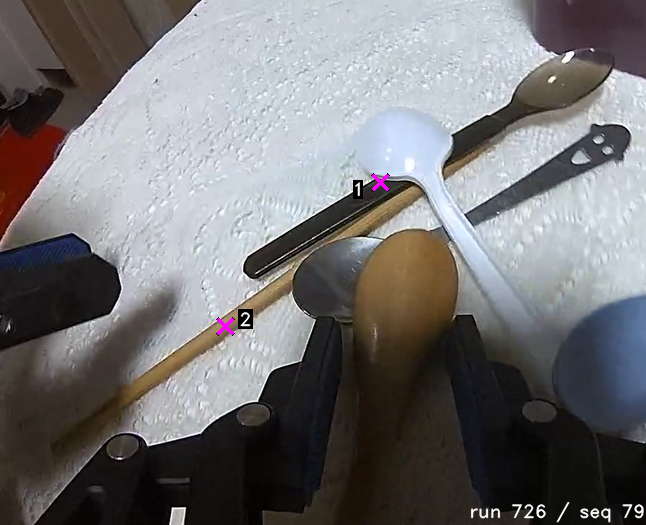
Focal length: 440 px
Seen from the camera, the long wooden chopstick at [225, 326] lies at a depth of 15cm.
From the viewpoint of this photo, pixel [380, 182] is 15cm away.
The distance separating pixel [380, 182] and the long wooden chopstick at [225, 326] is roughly 7cm.
